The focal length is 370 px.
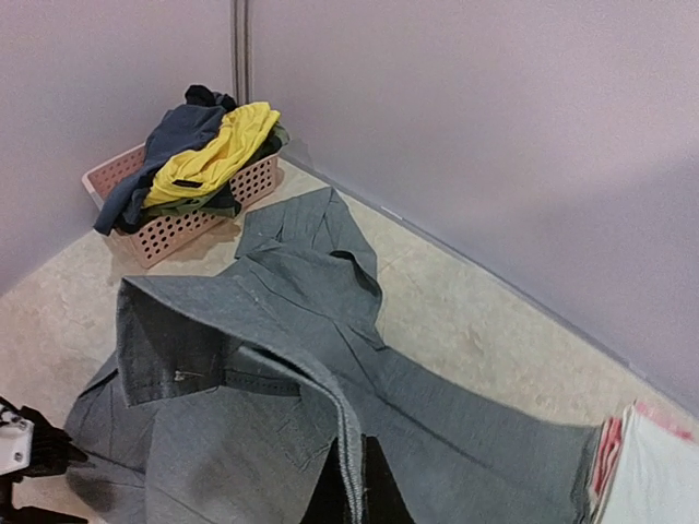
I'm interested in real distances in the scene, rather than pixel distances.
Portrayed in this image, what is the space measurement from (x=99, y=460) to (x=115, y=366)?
0.118 meters

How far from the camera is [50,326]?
16.15 inches

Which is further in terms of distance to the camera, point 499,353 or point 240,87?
point 240,87

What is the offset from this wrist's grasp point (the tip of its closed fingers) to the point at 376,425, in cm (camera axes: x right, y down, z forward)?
(2.7, 13.5, 30.4)

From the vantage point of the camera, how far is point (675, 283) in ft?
1.246

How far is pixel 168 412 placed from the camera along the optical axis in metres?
0.350

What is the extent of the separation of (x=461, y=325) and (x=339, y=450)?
17.80 inches

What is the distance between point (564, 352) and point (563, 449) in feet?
0.506

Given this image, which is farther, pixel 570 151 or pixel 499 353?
pixel 499 353

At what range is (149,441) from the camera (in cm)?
32.8

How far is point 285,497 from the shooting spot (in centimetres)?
32.1

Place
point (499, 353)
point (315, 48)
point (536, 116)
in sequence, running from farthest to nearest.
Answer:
point (315, 48) > point (499, 353) > point (536, 116)

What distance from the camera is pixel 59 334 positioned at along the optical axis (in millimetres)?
406

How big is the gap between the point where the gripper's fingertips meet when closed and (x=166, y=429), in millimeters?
343

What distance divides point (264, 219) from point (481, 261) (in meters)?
0.357

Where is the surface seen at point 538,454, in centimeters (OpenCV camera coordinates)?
(23.4, 24.2, 38.1)

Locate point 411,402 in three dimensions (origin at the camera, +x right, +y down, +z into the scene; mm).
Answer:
(71, 169, 421)

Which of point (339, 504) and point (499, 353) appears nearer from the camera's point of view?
point (339, 504)

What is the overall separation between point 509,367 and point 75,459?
53.4cm

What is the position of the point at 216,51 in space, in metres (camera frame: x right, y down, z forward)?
(-0.260, -0.404, 0.612)

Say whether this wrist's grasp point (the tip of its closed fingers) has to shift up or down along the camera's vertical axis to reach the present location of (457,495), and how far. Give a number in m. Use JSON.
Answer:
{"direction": "down", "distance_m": 0.208}

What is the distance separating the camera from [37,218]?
0.471m

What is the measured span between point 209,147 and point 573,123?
0.492 metres

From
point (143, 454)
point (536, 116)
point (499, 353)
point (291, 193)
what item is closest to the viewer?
point (143, 454)

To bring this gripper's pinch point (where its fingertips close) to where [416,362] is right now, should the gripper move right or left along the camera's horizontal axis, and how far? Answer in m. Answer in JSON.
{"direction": "right", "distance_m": 0.082}

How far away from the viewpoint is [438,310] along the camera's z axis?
0.517 m

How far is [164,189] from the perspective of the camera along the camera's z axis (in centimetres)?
41.7
